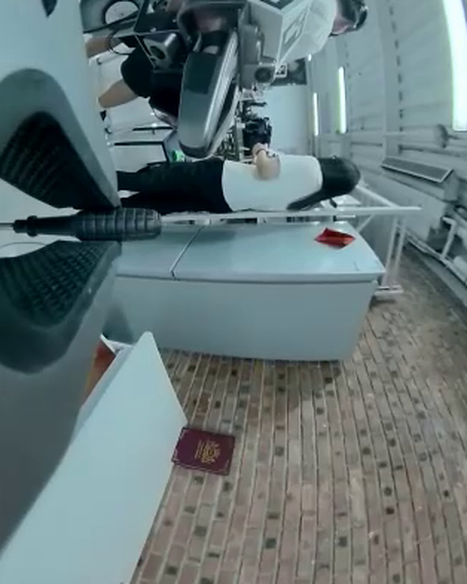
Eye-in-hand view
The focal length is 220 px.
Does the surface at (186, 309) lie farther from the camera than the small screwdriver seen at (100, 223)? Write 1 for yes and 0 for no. 1
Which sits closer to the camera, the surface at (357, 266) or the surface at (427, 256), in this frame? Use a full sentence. Checking the surface at (357, 266) against the surface at (427, 256), the one with less depth is the surface at (357, 266).
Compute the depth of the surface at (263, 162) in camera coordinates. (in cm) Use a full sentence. Relative to the camera, the surface at (263, 162) sits at a depth of 89.0 centimetres.
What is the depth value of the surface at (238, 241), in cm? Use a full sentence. From where the picture was taken, the surface at (238, 241) is about 106.5 centimetres away.
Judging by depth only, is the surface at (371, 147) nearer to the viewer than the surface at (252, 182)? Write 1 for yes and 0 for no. 0
